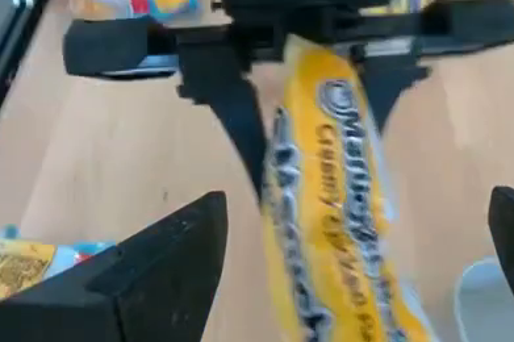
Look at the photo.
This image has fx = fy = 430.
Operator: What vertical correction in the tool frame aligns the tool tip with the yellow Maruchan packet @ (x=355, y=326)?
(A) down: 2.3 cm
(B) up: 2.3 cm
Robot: A
